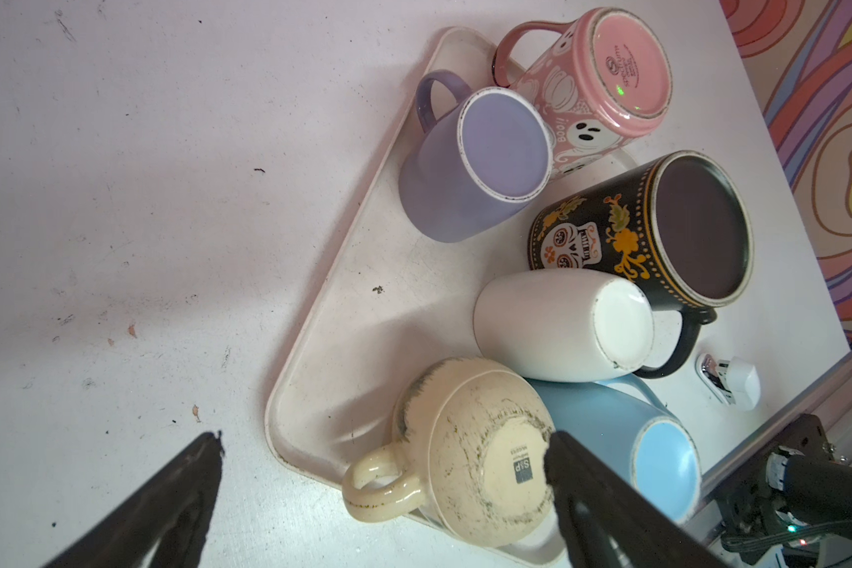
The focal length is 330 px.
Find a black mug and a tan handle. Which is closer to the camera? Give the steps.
Black mug: pixel (658, 226), depth ~ 21.5 cm
Tan handle: pixel (372, 504), depth ~ 18.5 cm
Comparison: 18.5 < 21.5
Answer: tan handle
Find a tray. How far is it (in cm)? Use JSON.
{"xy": [389, 320], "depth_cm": 26.4}
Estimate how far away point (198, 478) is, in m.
0.09
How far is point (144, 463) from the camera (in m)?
0.21
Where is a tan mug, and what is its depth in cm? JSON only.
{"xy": [472, 425], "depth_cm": 18.2}
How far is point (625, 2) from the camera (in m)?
0.42
